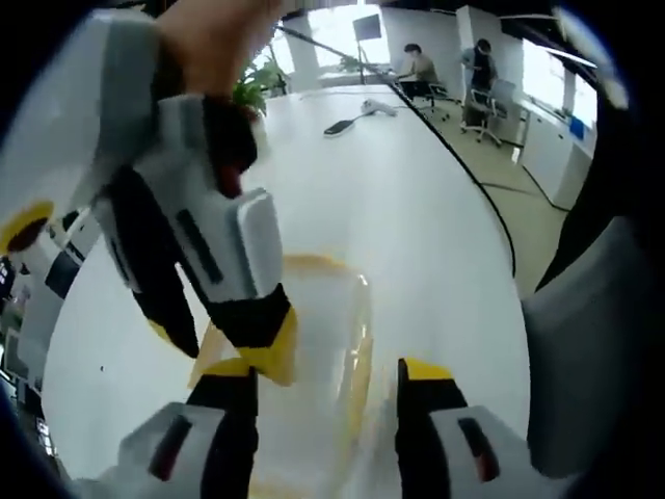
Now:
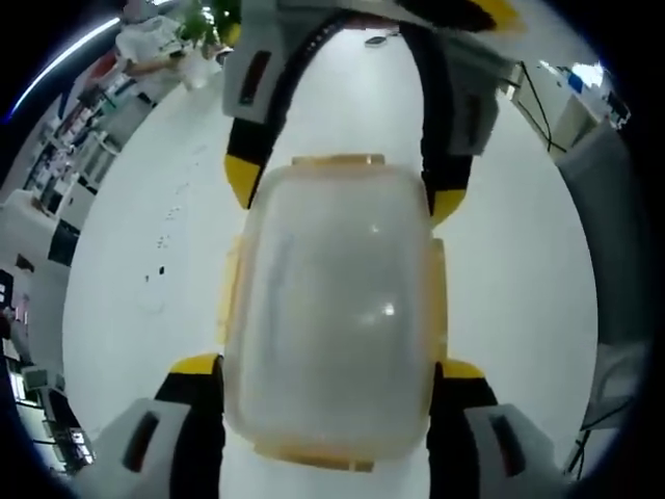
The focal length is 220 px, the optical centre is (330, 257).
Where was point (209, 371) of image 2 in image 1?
on the gripper
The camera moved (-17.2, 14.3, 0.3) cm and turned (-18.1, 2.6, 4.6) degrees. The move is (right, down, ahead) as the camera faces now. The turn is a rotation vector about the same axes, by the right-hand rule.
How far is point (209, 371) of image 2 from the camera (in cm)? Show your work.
Match in image 1: it moves with the camera, so can't triangulate
Depth ≈ 7.7 cm
